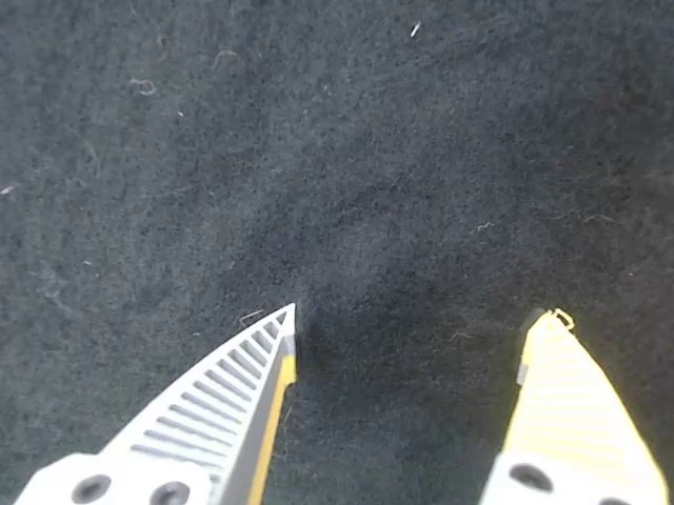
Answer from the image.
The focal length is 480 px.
I'd like to know which is nearer the camera: the point at x=123, y=476 or the point at x=659, y=264.
point at x=123, y=476
Need depth of the point at x=127, y=352 from the camera. Answer in cm. Digits only.
12.8
What's the camera's distance to the point at x=401, y=227 (cm)? Digits only.
12.5
From the camera, how far is the point at x=461, y=285 (cm)? Digits only.
12.6
the depth at the point at x=34, y=29 (cm)? Digits only.
11.8
Depth to the point at x=355, y=341, please. Answer in cm. Digits only.
12.8
